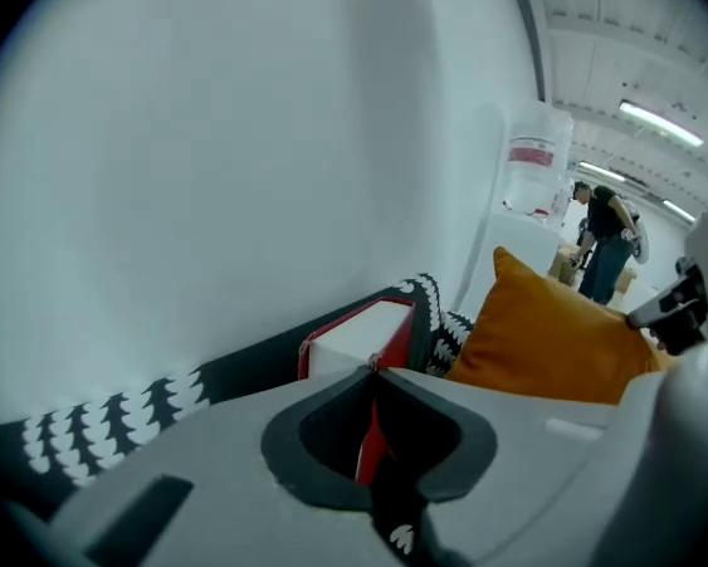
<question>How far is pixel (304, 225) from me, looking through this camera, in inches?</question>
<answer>8.8 inches</answer>
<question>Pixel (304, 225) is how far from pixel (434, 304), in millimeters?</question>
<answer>348 millimeters</answer>
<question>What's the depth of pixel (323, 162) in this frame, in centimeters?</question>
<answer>20.3 centimeters</answer>
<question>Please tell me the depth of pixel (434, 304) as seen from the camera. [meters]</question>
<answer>0.430 meters</answer>
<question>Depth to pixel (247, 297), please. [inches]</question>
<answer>8.3 inches</answer>
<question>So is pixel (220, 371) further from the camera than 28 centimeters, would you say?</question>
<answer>no</answer>
